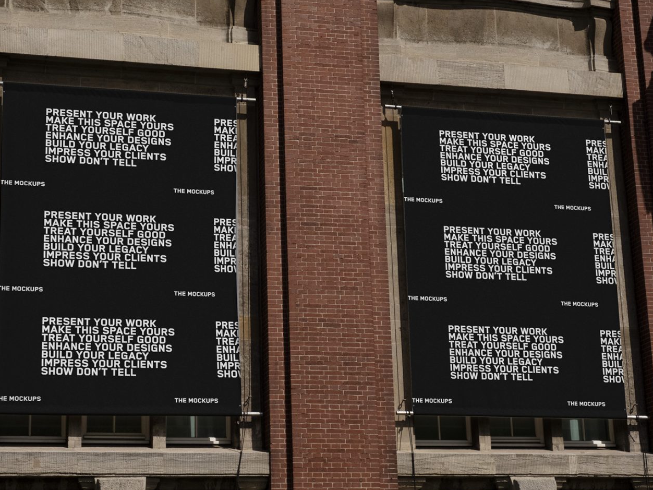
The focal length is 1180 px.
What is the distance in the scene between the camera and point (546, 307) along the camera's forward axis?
20512mm

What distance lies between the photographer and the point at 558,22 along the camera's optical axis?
22130mm

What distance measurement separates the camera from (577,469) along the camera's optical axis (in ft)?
64.9

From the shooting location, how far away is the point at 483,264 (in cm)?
2042

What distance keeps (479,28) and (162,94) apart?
6.05 meters

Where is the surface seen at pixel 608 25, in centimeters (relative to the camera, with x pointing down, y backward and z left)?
(-419, -2248, -537)

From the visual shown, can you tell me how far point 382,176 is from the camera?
66.4ft

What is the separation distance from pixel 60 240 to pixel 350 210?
4.78 m

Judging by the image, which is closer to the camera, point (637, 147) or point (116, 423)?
point (116, 423)

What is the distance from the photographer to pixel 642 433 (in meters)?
20.6

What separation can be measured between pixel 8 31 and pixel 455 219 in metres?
8.11

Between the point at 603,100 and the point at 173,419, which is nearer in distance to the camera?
the point at 173,419

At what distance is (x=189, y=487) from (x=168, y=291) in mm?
3095

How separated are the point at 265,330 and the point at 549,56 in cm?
764

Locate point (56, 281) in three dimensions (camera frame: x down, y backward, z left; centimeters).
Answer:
(56, -1830, 421)

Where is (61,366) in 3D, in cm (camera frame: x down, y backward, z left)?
(185, -1799, 406)

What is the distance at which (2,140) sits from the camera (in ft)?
61.4

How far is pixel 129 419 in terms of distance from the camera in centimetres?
1852

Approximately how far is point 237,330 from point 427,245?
3.64 m

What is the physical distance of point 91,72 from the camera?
19.6m
